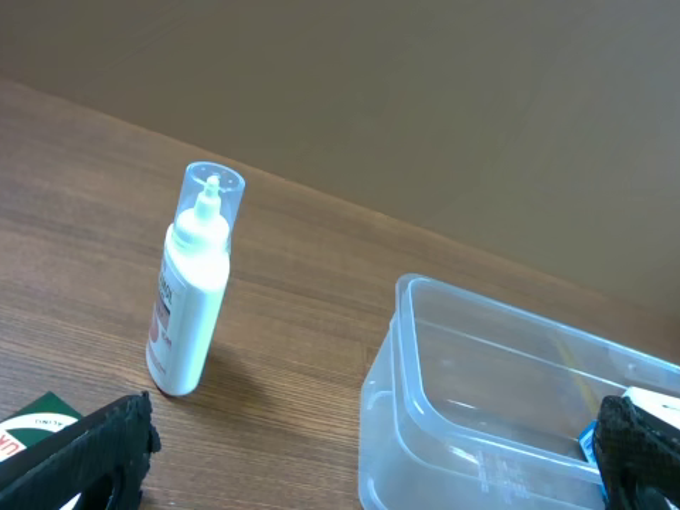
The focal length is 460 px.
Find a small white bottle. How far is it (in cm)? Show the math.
Pixel: (194, 274)
Edges: (160, 273), (226, 285)
Apparent size = √((226 − 160)² + (285 − 273)²) = 67 px
Real size ≈ 3.4 cm
Distance = focal length × real size ÷ apparent size = 460 × 3.4 ÷ 67 = 23.3 cm
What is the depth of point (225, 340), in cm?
33.5
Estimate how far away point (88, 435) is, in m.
0.07
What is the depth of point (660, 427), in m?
0.08
